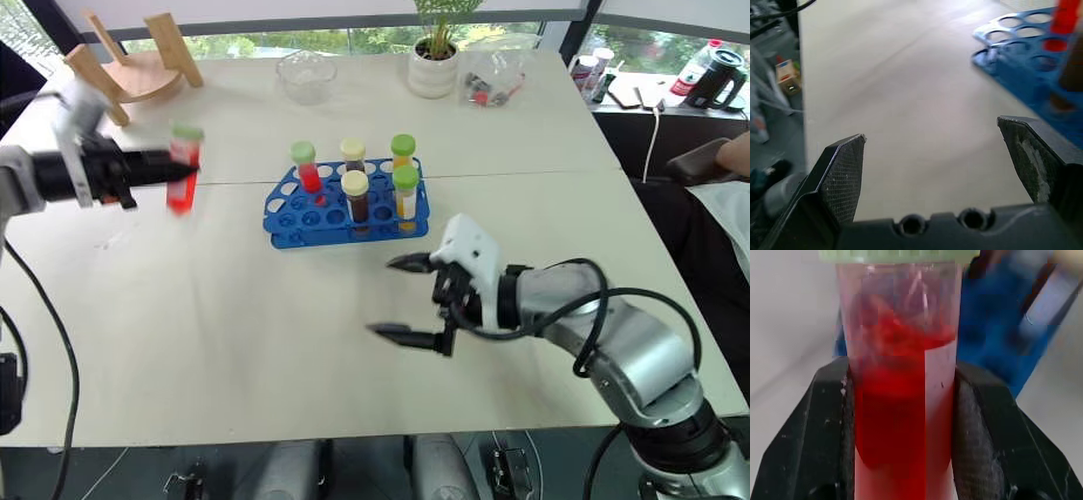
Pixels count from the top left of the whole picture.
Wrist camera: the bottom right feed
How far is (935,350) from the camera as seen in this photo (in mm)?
82

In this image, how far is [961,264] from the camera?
3.19 inches

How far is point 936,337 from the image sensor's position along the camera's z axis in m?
0.081

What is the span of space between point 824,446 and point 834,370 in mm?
27

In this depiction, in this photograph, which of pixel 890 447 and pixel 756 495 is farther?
pixel 890 447

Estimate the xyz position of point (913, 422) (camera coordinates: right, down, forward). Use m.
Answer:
(-0.001, 0.010, 0.085)

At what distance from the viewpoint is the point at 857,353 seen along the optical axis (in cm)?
8.4

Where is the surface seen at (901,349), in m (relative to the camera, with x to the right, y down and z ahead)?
(-0.003, -0.005, 0.080)

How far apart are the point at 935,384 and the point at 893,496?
0.030m

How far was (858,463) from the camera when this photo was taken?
9.5cm

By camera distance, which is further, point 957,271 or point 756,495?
point 957,271

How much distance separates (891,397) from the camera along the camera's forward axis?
0.083 m

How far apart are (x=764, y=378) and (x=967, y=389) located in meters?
0.238

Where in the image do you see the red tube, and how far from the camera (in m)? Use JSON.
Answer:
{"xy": [896, 409], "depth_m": 0.084}

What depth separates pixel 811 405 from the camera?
72mm

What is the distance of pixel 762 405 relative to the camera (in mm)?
271

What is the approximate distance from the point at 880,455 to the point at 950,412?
0.063 ft
